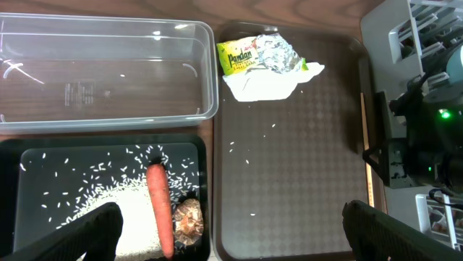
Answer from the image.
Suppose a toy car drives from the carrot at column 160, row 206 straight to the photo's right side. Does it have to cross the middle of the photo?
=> Yes
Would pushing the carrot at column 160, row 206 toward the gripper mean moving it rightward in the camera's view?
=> Yes
